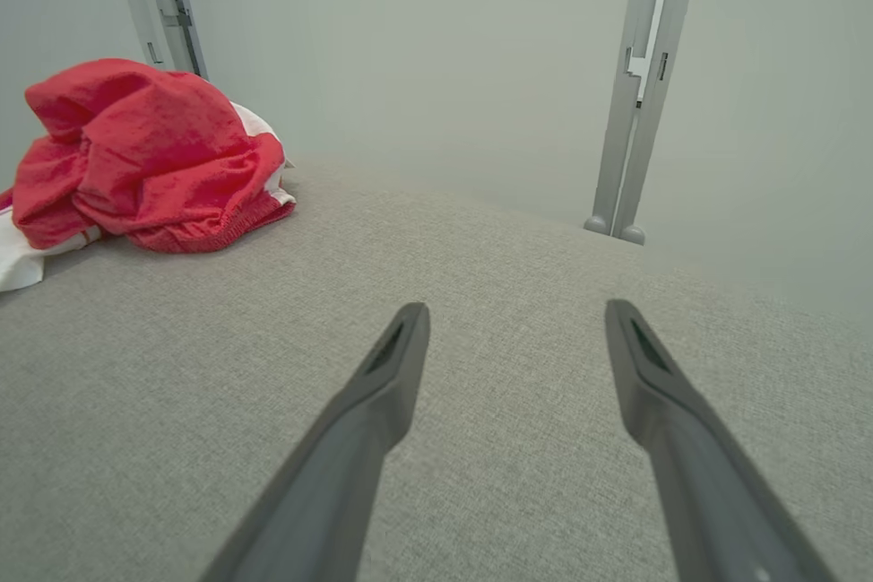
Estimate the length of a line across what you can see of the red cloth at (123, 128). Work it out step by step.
Actual span ≈ 13.6 cm
Endpoints: (121, 234), (125, 60)
Span in pixels = √((125 - 121)² + (234 - 60)²) = 174 px
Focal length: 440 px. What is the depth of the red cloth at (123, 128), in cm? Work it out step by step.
Distance = focal length · actual span / span in pixels = 440 · 13.6 / 174 = 34.4 cm
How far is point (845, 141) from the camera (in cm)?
55.4
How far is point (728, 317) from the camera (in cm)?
31.6
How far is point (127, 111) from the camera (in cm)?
31.8
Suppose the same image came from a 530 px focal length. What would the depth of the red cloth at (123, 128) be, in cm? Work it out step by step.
Distance = focal length · actual span / span in pixels = 530 · 13.6 / 174 = 41.4 cm
